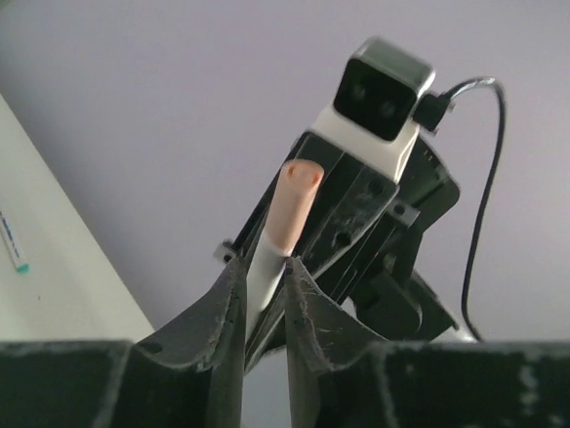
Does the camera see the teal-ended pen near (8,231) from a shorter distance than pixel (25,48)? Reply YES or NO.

YES

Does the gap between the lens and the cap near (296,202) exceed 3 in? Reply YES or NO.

YES

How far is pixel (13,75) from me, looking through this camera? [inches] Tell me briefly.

Seen from the camera, pixel (13,75) lies at a depth of 27 in.

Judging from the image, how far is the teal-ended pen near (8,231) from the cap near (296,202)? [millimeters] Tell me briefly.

Between the teal-ended pen near (8,231) and the cap near (296,202), the distance is 503 mm.

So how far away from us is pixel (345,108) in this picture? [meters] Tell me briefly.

Seen from the camera, pixel (345,108) lies at a depth of 0.24 m.

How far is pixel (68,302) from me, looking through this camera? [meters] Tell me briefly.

Looking through the camera, pixel (68,302) is about 0.53 m away.

